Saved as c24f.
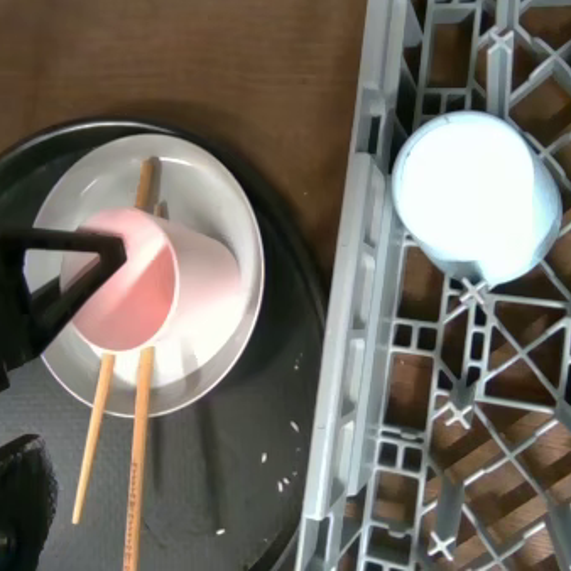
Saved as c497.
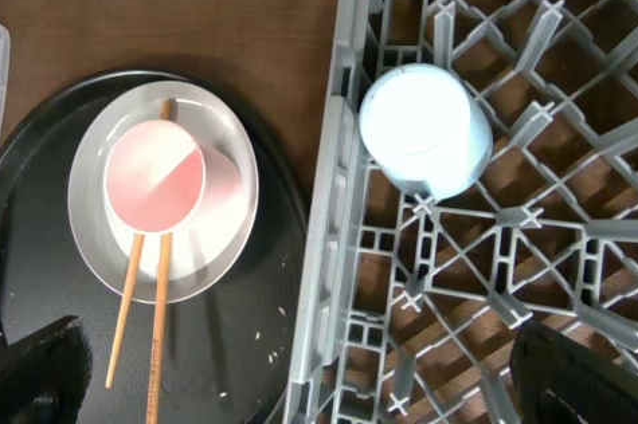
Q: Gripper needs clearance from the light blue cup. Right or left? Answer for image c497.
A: left
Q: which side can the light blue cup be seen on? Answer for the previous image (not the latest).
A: right
